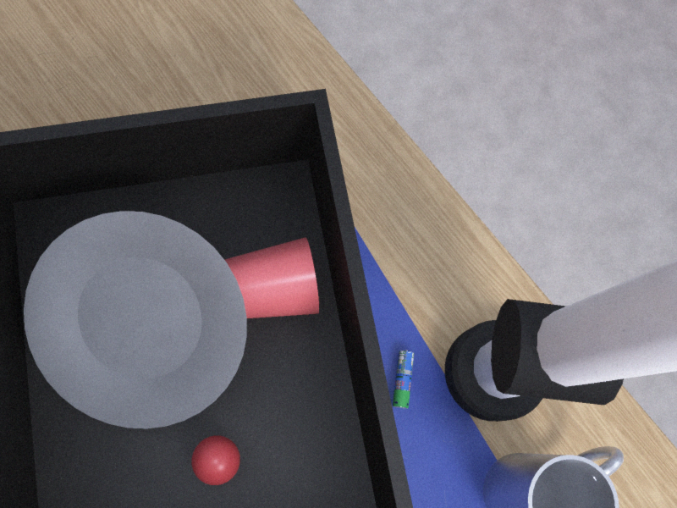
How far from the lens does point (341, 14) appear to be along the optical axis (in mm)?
1701

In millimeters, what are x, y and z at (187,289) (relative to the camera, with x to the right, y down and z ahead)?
(-124, 29, 571)

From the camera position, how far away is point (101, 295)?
0.57m

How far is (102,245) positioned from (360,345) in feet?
0.73

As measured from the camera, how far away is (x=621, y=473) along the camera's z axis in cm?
63.0

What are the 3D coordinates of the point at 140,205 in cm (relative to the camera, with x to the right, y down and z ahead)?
(-18.5, -4.6, 65.1)

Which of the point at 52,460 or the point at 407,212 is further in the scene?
the point at 407,212

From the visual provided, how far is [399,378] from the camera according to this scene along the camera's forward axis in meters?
0.62

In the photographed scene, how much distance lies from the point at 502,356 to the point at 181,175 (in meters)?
0.34

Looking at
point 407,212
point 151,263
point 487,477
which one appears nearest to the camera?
point 151,263

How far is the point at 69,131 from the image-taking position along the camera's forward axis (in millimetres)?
540

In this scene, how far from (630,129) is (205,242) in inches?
56.36

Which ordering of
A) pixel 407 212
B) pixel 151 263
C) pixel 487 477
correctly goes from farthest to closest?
pixel 407 212, pixel 487 477, pixel 151 263

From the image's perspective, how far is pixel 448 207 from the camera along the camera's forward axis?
0.68 m

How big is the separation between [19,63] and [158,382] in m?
0.35

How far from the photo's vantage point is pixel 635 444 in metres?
0.64

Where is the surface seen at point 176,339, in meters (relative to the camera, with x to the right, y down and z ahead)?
(-0.135, 0.072, 0.579)

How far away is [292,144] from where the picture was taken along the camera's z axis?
0.64 metres

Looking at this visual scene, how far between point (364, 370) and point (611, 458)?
0.665 feet

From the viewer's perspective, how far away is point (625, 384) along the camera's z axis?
4.986 feet

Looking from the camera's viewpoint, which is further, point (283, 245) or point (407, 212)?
point (407, 212)

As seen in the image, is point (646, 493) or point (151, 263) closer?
point (151, 263)

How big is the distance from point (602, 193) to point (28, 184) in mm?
1365
